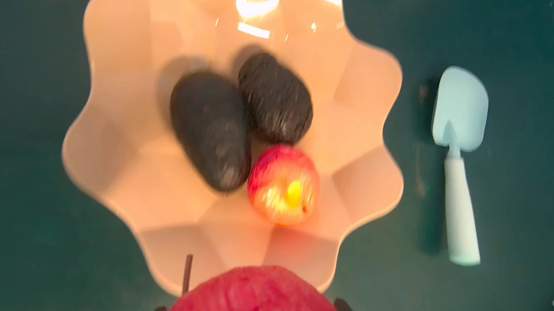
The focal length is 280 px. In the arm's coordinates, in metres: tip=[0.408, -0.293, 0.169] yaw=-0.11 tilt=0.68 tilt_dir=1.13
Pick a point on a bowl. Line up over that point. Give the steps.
Bowl: pixel (223, 10)
Spot straight below the gripper: (249, 295)
Offset right in the image ≈ 0.007 m (measured parallel to the ground, though from here the point appears left of the landing spot)
Offset up in the image ≈ 0.167 m
Image right, in the arm's axes = (cos(yaw), sin(yaw)) = (cos(-0.11), sin(-0.11)) = (0.994, -0.110)
Image up, in the arm's axes = (-sin(yaw), cos(yaw)) = (0.110, 0.994)
Move = offset right × image right + offset up × image up = 0.007 × (0.994, -0.110) + 0.167 × (0.110, 0.994) = (0.025, 0.165) m
New position = tip + move = (0.408, -0.293) + (0.025, 0.165) = (0.433, -0.128) m
Length of the move = √(0.025² + 0.165²) = 0.167 m
Lined up before the move (within 0.02 m)? 0.167 ≥ 0.02, so no
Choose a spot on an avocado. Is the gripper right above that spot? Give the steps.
Avocado: pixel (206, 102)
Spot straight below the gripper: (249, 295)
Offset right in the image ≈ -0.007 m
Offset up in the image ≈ 0.089 m
Image right, in the arm's axes = (cos(yaw), sin(yaw)) = (cos(-0.11), sin(-0.11)) = (0.994, -0.110)
Image up, in the arm's axes = (-sin(yaw), cos(yaw)) = (0.110, 0.994)
Move = offset right × image right + offset up × image up = -0.007 × (0.994, -0.110) + 0.089 × (0.110, 0.994) = (0.003, 0.089) m
New position = tip + move = (0.408, -0.293) + (0.003, 0.089) = (0.411, -0.204) m
Length of the move = √(0.003² + 0.089²) = 0.089 m
Lined up (within 0.02 m)? 0.089 ≥ 0.02, so no
